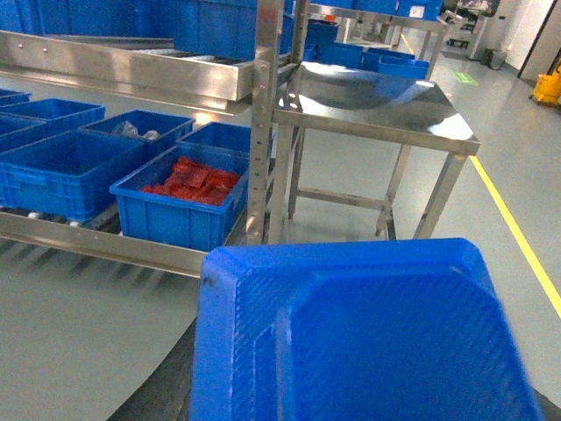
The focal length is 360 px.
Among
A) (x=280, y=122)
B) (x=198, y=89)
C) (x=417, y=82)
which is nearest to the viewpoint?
(x=198, y=89)

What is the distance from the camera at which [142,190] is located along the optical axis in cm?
117.8

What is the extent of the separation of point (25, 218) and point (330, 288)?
52.02 inches

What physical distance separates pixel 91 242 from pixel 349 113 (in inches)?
34.48

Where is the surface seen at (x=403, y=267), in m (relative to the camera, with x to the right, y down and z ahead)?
(0.024, 0.010, 0.072)

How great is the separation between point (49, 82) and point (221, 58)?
1.890 feet

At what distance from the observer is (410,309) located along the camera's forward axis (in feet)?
0.227

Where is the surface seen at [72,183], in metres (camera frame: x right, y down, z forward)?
(-0.661, -0.108, 1.083)

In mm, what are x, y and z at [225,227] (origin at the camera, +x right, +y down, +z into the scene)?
(-193, 27, 1101)

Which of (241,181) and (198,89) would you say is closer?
(198,89)

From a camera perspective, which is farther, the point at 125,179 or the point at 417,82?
the point at 417,82

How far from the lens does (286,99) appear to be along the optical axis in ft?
3.330

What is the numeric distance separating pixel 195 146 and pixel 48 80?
65.9cm

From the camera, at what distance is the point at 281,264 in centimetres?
8.0

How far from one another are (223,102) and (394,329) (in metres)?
0.790

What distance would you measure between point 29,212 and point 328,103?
1055mm

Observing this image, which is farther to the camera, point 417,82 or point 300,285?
point 417,82

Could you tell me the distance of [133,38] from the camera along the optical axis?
3.743 feet

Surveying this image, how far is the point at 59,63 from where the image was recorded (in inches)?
30.62

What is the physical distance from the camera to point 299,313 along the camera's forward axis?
0.065m

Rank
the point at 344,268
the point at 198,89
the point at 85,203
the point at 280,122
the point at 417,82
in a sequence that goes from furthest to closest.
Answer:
the point at 417,82 → the point at 85,203 → the point at 280,122 → the point at 198,89 → the point at 344,268

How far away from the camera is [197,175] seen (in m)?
1.350

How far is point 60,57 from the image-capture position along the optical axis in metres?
0.771
